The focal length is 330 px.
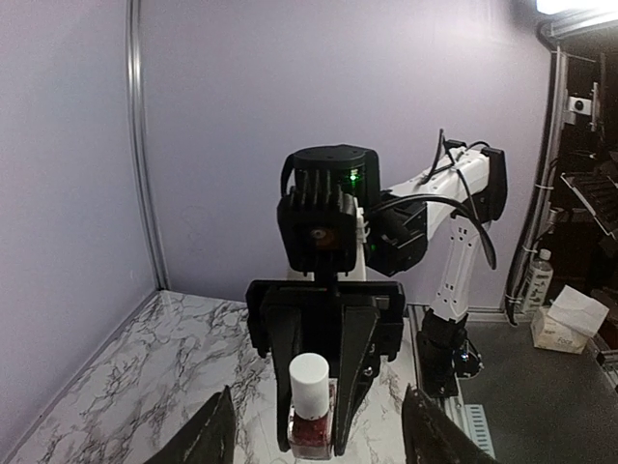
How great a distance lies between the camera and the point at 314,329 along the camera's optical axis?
197 mm

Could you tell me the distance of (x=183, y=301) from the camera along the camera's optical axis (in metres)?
0.839

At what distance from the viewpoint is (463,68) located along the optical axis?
59.0 cm

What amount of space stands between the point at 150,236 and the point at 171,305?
21.2cm

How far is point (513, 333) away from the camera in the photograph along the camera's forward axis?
2.321ft

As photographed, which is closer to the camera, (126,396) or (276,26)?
(126,396)

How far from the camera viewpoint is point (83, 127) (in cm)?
57.1

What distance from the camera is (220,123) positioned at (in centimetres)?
72.8

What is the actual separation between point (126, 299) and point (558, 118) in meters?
1.168

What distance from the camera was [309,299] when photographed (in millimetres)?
196

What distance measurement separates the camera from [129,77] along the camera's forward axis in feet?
2.238

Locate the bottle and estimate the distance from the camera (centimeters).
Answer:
(311, 416), 13.3 centimeters

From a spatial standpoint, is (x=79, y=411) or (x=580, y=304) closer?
(x=79, y=411)

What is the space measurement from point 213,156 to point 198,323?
41.4 centimetres

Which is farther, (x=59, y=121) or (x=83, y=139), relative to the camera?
(x=83, y=139)

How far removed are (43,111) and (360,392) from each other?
0.712 meters

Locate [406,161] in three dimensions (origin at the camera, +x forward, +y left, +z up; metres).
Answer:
(0.697, -0.203, 0.171)

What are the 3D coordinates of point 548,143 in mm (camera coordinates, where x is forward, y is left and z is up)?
(594, -536, 217)
